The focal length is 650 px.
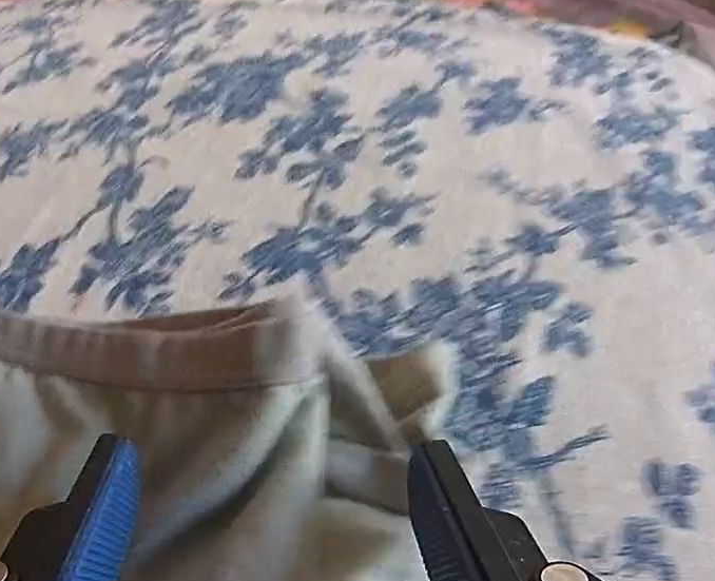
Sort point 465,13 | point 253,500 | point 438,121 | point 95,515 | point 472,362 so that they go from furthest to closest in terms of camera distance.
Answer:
point 465,13 → point 438,121 → point 472,362 → point 253,500 → point 95,515

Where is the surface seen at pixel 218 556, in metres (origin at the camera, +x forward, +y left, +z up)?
(0.119, 0.026, -0.053)

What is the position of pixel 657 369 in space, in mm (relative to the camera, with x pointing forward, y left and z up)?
(171, -86, -22)

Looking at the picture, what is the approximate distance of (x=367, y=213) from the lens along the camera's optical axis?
0.701 feet

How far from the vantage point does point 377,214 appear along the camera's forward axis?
214mm

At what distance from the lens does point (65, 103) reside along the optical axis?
266mm

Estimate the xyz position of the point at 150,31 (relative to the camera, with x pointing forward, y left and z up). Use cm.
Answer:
(31.9, 10.9, 14.1)

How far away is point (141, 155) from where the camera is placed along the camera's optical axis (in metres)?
0.24

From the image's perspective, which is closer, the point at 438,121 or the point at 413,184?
the point at 413,184

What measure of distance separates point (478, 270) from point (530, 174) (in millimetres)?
58

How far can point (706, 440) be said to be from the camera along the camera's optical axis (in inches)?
6.09

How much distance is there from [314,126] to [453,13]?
13.5 centimetres

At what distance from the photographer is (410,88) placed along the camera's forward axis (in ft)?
0.90

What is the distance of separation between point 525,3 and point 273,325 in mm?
1094

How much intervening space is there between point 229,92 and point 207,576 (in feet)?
0.69

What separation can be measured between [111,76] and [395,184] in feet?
0.52

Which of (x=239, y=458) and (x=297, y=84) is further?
(x=297, y=84)

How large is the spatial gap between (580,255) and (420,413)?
8.8 cm

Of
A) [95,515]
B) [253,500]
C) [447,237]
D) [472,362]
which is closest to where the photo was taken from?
[95,515]

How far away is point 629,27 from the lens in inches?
40.40

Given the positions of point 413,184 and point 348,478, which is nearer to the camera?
point 348,478

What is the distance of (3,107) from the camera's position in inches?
10.48

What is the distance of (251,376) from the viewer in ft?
0.45
